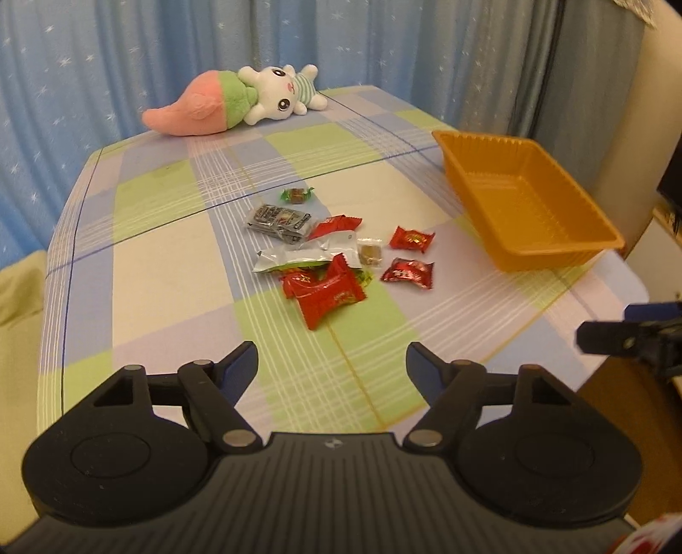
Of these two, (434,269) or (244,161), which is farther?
(244,161)

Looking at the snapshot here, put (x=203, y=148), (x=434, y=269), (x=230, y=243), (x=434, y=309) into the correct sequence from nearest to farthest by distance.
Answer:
(x=434, y=309)
(x=434, y=269)
(x=230, y=243)
(x=203, y=148)

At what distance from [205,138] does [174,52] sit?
0.347 metres

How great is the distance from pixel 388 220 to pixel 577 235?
0.289m

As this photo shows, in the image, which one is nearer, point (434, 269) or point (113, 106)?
point (434, 269)

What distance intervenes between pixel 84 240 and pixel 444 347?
1.662 feet

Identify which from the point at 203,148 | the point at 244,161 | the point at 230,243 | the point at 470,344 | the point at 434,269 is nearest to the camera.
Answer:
the point at 470,344

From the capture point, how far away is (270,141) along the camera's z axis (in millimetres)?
550

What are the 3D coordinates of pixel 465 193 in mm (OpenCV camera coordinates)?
(175, -101, 388)

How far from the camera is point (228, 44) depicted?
59.2cm

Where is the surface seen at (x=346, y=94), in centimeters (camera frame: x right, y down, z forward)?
(3.6, -45.9, 74.3)

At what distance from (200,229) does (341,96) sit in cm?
54.8

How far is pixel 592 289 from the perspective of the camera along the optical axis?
31.9 cm

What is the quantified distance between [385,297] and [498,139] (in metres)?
0.358

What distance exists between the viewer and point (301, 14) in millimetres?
669

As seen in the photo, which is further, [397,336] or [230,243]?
[230,243]

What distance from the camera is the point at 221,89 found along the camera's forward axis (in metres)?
0.506

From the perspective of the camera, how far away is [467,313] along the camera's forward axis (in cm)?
30.6

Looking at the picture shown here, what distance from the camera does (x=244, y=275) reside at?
0.340 metres

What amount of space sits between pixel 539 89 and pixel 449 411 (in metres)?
1.534

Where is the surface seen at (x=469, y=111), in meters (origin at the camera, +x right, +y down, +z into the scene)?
(0.610, -0.708, 1.202)

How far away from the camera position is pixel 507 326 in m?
0.293

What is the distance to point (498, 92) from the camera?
3.596 feet
